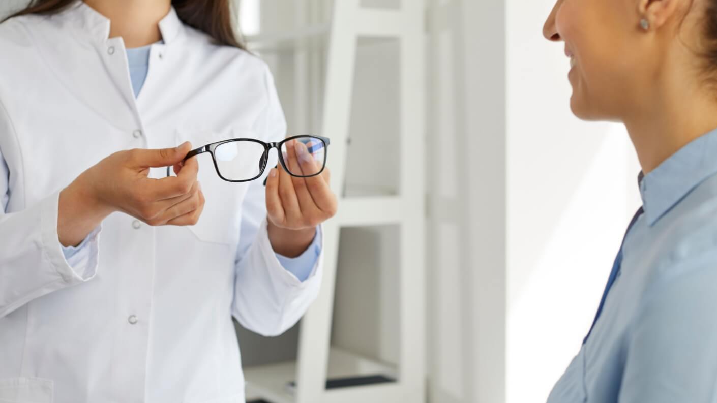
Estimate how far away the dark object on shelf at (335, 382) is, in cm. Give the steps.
Edges: (289, 387), (394, 377)
True span ~ 30.7 cm
Apparent span = sqrt((394 - 289)**2 + (387 - 377)**2) = 105 px
Focal length ~ 820 px
Depth = focal length * true span / apparent span = 820 * 30.7 / 105 = 239.8 cm
